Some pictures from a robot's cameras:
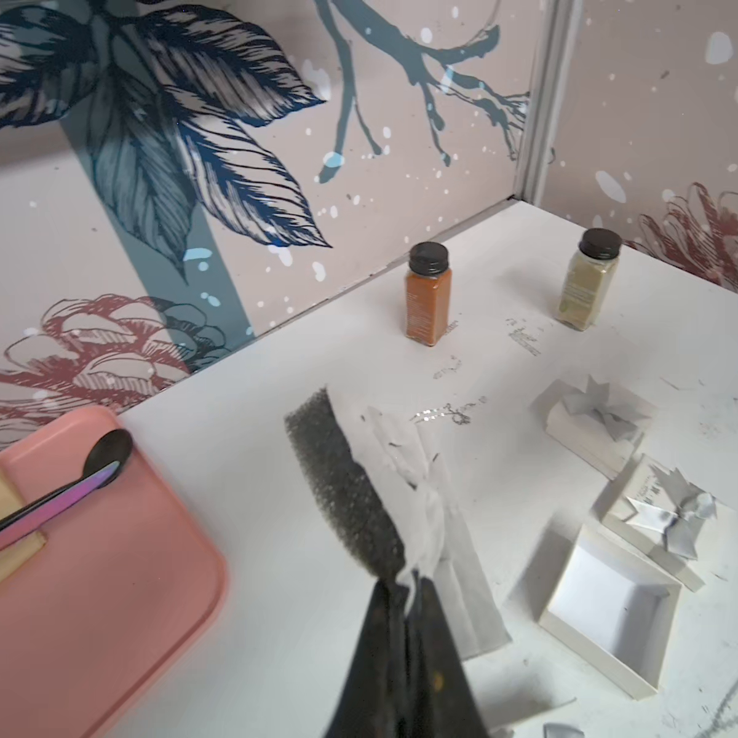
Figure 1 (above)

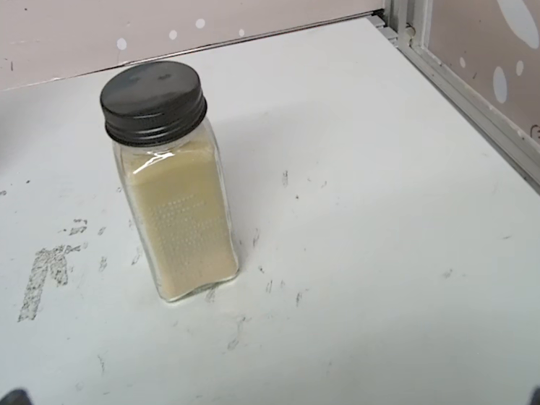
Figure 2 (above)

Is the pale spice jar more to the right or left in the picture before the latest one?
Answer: Right
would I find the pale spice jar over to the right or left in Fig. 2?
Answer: Left
